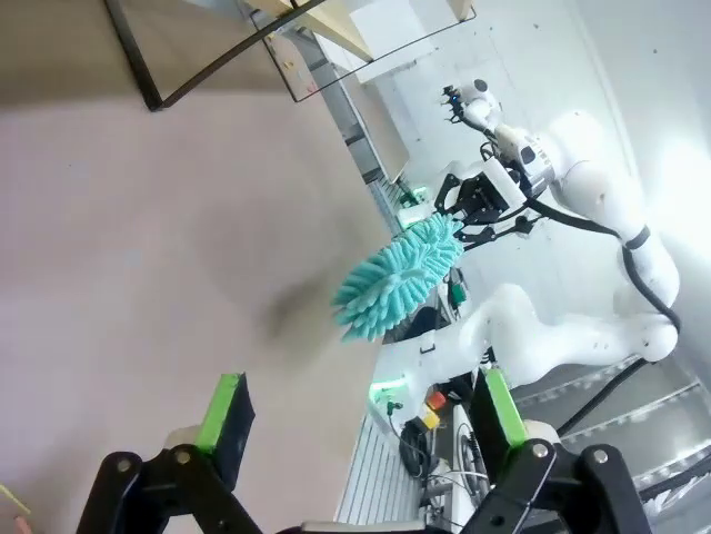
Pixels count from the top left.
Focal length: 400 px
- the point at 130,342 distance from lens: 23.3 cm
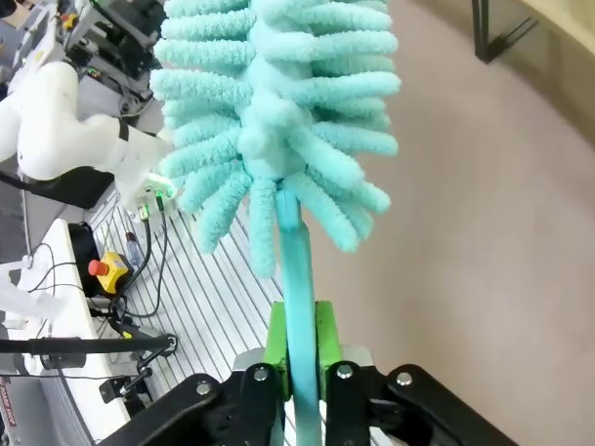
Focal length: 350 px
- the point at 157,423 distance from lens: 7.8 cm
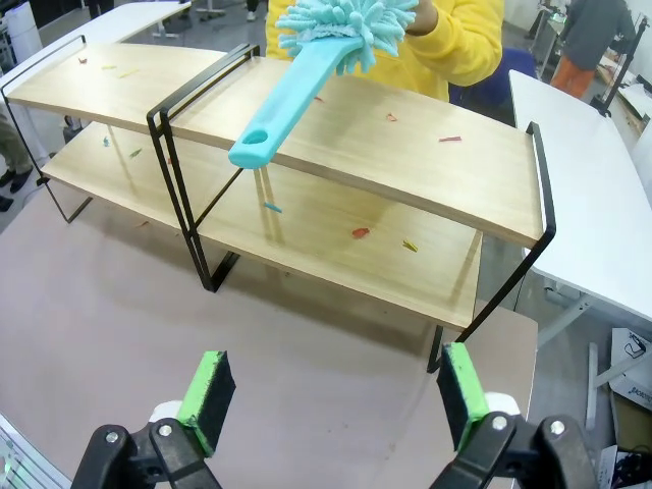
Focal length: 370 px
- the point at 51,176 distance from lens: 56.5 cm
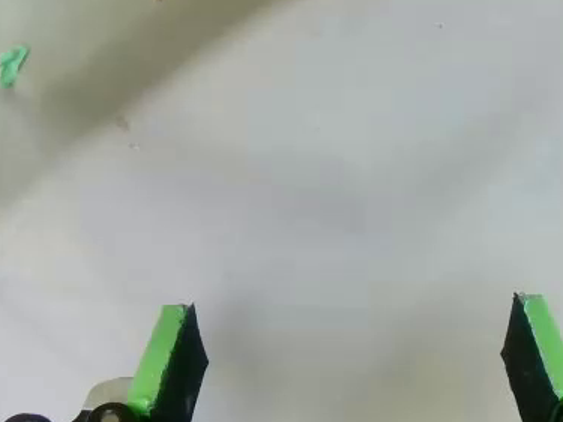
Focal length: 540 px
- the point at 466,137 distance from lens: 22.8 cm
